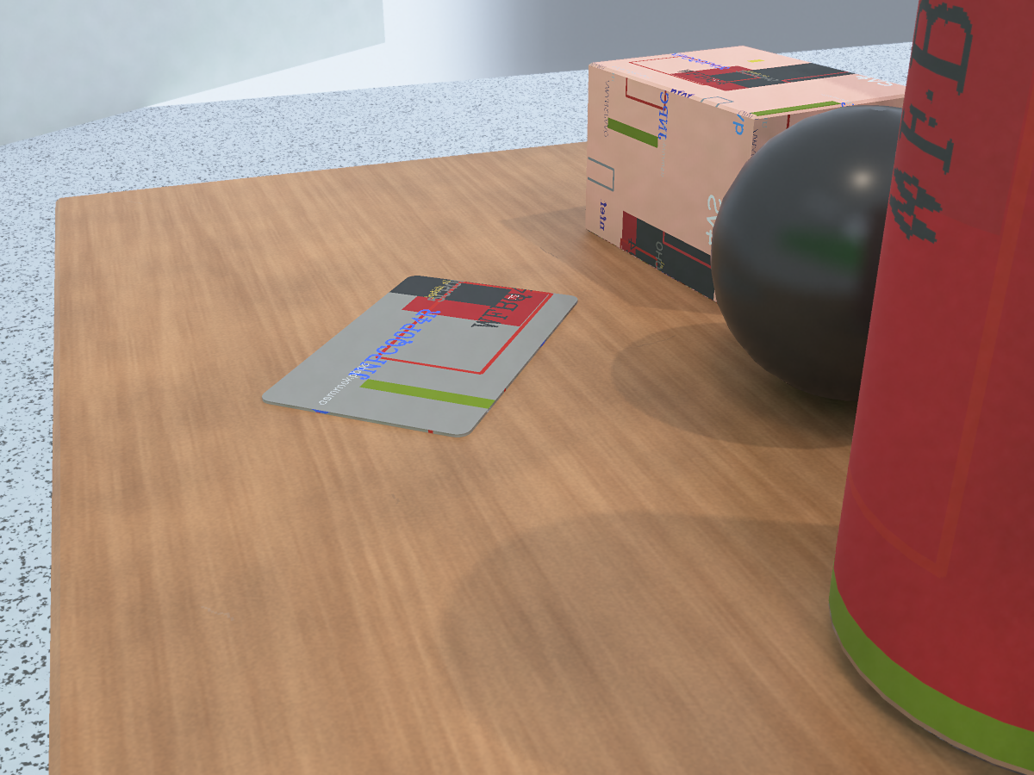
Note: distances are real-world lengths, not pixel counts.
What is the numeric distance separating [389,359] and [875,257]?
0.122 m

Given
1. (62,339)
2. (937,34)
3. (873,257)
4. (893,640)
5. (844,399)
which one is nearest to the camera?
(937,34)

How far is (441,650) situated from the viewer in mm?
181

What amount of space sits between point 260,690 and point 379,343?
0.424ft

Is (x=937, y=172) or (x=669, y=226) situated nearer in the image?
(x=937, y=172)

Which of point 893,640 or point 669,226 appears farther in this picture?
point 669,226

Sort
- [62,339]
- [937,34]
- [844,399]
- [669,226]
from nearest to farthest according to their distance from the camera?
[937,34]
[844,399]
[62,339]
[669,226]

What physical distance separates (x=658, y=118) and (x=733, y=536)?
150 millimetres

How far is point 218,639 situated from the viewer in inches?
7.25

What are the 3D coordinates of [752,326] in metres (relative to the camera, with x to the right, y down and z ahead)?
(0.052, -0.013, 0.239)

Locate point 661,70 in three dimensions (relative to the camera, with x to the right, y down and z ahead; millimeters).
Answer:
(44, -97, 331)

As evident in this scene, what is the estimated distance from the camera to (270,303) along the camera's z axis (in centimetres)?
31.4

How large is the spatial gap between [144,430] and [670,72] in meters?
0.186

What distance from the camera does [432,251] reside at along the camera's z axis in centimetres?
35.2

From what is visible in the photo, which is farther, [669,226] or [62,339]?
[669,226]

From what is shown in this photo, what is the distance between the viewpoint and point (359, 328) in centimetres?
29.6

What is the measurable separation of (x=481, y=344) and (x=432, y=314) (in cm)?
2.4

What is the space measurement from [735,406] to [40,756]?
1306 millimetres

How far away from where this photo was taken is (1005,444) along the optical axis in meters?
0.135

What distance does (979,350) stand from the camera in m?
0.134

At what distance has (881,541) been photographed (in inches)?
6.21

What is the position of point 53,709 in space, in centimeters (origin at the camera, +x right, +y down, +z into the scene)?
(-7.3, 5.1, 17.1)

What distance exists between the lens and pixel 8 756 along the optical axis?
4.312 feet
